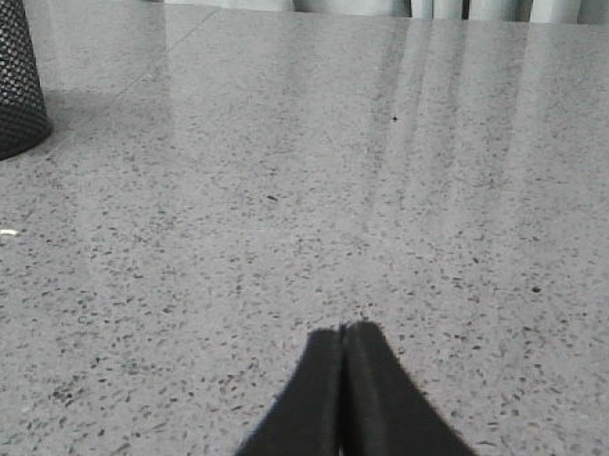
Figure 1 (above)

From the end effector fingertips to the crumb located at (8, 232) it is 217 millimeters.
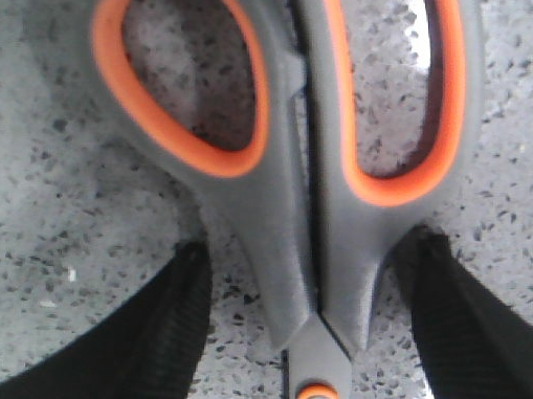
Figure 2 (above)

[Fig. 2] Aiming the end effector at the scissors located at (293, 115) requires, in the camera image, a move up.
